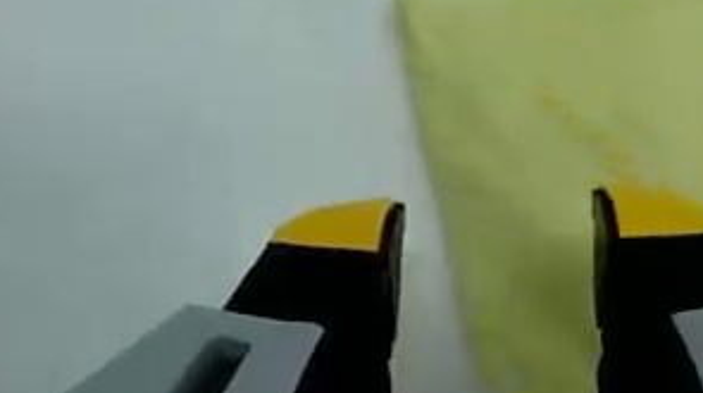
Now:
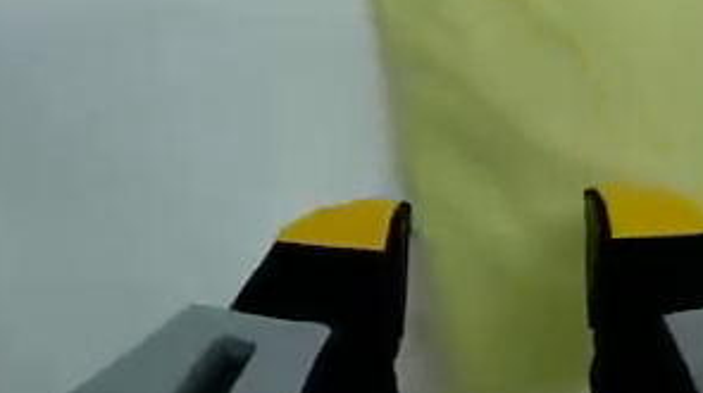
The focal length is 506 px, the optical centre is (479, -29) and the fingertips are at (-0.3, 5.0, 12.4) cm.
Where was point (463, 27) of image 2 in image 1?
[508, 136]
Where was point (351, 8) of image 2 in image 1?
[390, 120]
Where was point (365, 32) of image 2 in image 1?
[409, 149]
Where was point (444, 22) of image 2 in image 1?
[491, 138]
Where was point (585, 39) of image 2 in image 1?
[631, 137]
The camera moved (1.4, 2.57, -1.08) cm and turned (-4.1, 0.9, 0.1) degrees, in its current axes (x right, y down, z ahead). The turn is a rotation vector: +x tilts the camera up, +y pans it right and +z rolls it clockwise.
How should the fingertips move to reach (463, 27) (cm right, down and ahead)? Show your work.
In image 1: (508, 136)
Lens distortion: too large to triangulate
Estimated depth ≈ 17.8 cm
Right of the camera = (x − centre x) × depth ÷ focal length = (463 − 479) × 17.8 ÷ 506 = -0.6 cm
Down from the camera = (y − centre y) × depth ÷ focal length = (27 − (-29)) × 17.8 ÷ 506 = 2.0 cm
Offset = (right, down, depth) − fingertips = (-0.6, 2.0, 17.8) − (-0.3, 5.0, 12.4) = (-0.3, -3.0, 5.4) cm
If I closed now, would that point be between the fingertips? no
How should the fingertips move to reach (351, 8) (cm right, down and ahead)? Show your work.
In image 1: (390, 120)
Lens distortion: small
Without the rotation = (390, 120) rotated by (4.1, -0.9, -0.1) degrees = (384, 82)
Shift in y = 82 − 8 = 74 px
Pixels from centre = 82 − (-29) = 111 px
Depth = (focal length × move down − pixels from centre × move ahead) ÷ shift = (506 × 2.57 − 111 × (-1.08)) ÷ 74 = (1300.42 − (-119.88)) ÷ 74 = 1420.3 ÷ 74 = 19.2 cm
Right of the camera = (x − centre x) × depth ÷ focal length = (351 − 479) × 19.2 ÷ 506 = -4.9 cm
Down from the camera = (y − centre y) × depth ÷ focal length = (8 − (-29)) × 19.2 ÷ 506 = 1.4 cm
Offset = (right, down, depth) − fingertips = (-4.9, 1.4, 19.2) − (-0.3, 5.0, 12.4) = (-4.6, -3.6, 6.8) cm
If I closed now, would that point be between the fingertips? no
